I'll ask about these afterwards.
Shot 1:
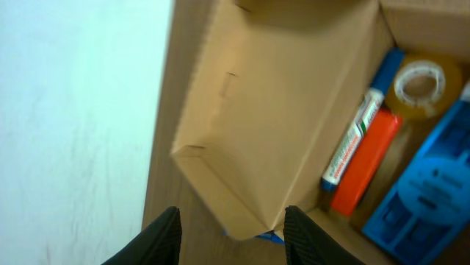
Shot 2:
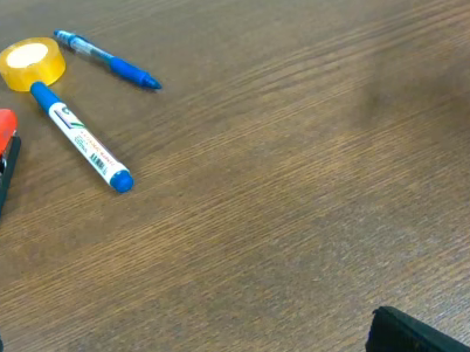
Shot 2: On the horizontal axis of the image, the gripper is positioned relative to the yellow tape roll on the right.
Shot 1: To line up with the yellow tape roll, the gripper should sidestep right.
